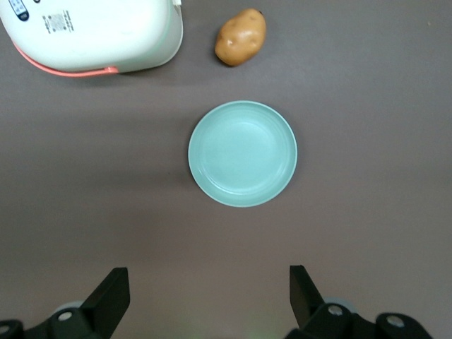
### What lateral and vertical jog brings the TCP onto the line toward the cooker at <99, 31>? Measure in mm. Answer in JSON. Positive means left and up.
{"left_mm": 135, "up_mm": 186}

### How far is the cooker at <99, 31> from me, looking through this camera? Measure in mm. Answer in JSON.
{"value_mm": 297}

